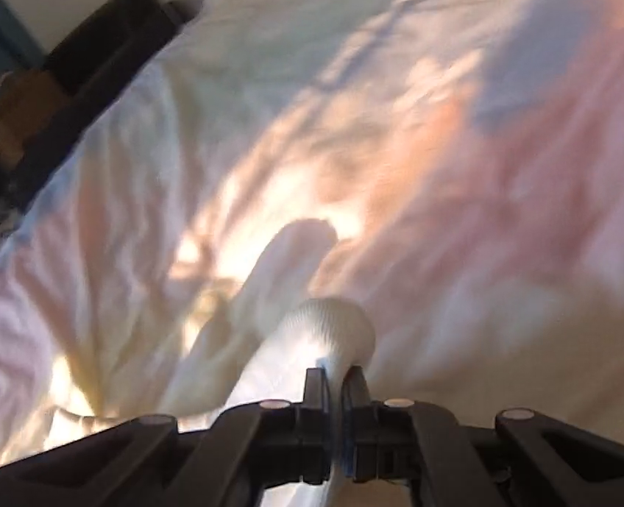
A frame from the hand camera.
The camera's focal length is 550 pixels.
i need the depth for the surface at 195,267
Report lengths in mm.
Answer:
353
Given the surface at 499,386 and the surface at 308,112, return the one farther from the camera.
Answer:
surface at 308,112
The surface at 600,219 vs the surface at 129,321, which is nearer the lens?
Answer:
surface at 600,219
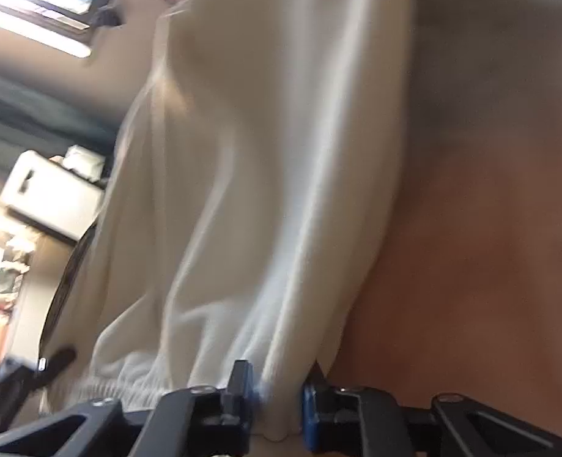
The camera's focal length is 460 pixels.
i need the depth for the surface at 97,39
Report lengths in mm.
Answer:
1773
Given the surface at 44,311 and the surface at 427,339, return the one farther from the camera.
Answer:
surface at 44,311
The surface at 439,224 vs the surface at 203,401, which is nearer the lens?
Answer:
surface at 203,401
